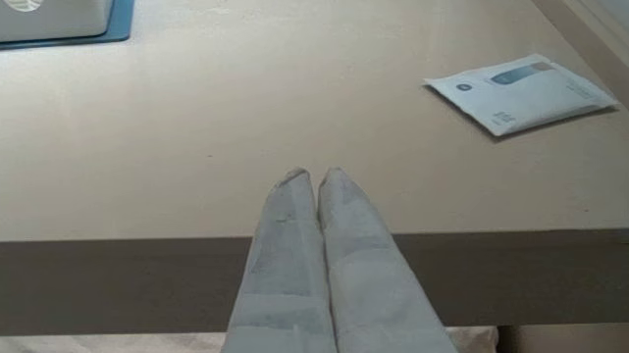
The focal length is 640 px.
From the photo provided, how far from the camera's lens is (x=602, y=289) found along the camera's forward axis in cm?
46.4

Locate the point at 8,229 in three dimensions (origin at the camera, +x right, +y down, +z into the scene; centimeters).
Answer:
(-20.0, 3.5, 40.2)

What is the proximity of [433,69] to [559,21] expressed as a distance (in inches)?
6.60

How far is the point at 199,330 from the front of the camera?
447mm

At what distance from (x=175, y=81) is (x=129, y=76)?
0.147 feet

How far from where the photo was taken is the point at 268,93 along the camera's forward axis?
1.811 feet

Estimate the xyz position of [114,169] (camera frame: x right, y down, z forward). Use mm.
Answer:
(-146, -5, 458)

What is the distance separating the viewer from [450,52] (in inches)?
24.63

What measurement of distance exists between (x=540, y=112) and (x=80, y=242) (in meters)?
0.360

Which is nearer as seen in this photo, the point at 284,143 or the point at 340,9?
the point at 284,143

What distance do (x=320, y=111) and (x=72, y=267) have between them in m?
0.234

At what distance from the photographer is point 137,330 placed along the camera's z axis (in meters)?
0.443

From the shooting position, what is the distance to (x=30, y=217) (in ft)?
1.352

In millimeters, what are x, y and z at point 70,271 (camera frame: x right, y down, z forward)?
(-161, 62, 407)

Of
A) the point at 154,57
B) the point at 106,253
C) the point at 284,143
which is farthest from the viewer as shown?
the point at 154,57

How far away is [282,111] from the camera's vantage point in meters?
0.531

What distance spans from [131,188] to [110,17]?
29.5cm

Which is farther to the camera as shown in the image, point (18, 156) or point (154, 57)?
point (154, 57)

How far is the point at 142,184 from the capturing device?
17.49 inches

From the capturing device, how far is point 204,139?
493 mm

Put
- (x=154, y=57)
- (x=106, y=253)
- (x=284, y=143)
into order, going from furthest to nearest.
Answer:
(x=154, y=57) → (x=284, y=143) → (x=106, y=253)

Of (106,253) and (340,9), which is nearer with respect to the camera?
(106,253)

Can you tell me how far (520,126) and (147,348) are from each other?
46.1 centimetres
